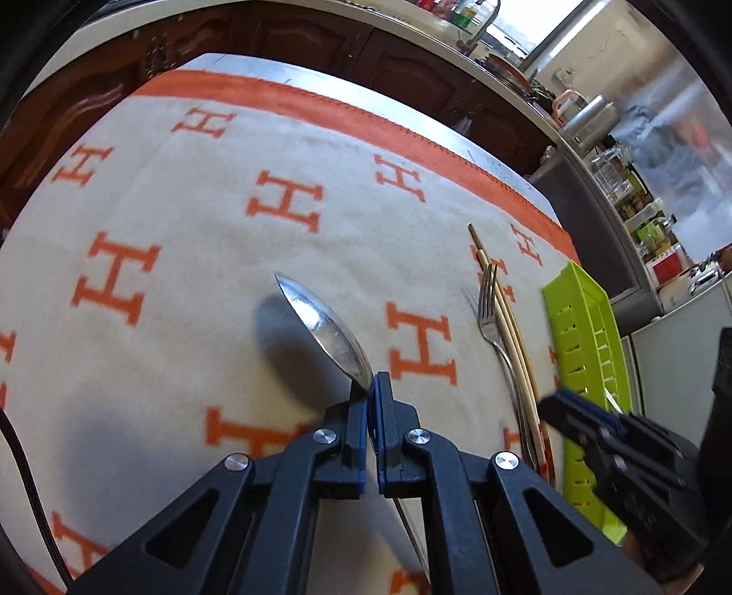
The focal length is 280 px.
**How far from the camera would you say the fork near x=492, y=321 is? Tell me briefly.**
Depth: 19.3 centimetres.

**What is the depth value of the metal spoon near x=320, y=325? Answer in a sentence.**
I'd say 11.1 centimetres.

**Of the surface at x=412, y=526 and the surface at x=424, y=336, which one is farther from the camera? Tell me briefly.**
Probably the surface at x=424, y=336.

**Estimate the camera's range to the surface at x=455, y=332. Tell me briefly.**
About 17.5 centimetres.

**What's the length of the vector from the metal spoon near x=320, y=325 to the fork near x=492, y=321? Tell me briefly.**
Roughly 13.9 centimetres in a straight line.

**Which has the larger depth value, the surface at x=581, y=427 or the surface at x=513, y=318? Answer in a sentence.**
The surface at x=513, y=318 is deeper.

**From where the camera stands, is the surface at x=234, y=218 or the surface at x=362, y=518 closer? Answer in a sentence.**
Pretty sure it's the surface at x=362, y=518.

**I need the actual distance from the surface at x=581, y=427 to the surface at x=362, y=518, not the on-screen one. Tell me briefly.**
Looks like 12.4 centimetres.

